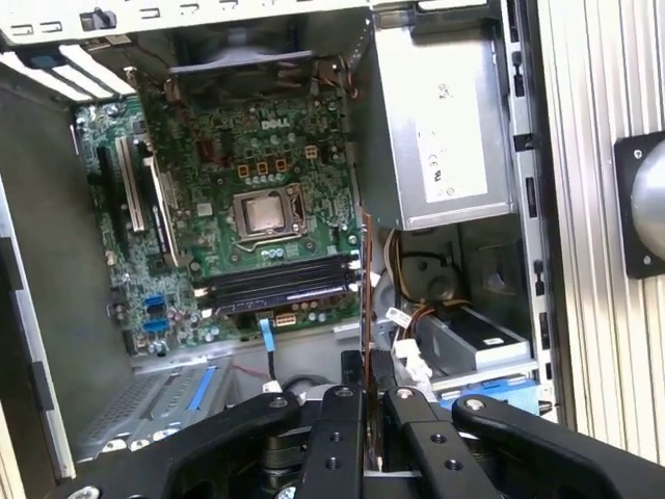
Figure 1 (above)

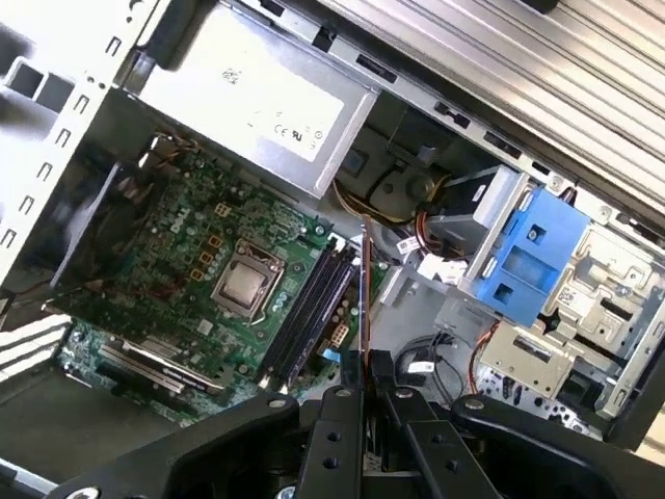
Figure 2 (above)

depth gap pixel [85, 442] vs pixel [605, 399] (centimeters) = 5.5
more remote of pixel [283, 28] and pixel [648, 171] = pixel [648, 171]
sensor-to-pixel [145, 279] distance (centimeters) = 39.8
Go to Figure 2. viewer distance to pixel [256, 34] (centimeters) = 25.2
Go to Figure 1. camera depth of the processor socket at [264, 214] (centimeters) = 39.8
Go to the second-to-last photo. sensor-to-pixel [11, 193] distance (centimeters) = 27.8
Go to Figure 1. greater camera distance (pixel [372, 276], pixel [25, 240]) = pixel [372, 276]
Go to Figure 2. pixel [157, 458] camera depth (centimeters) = 8.4
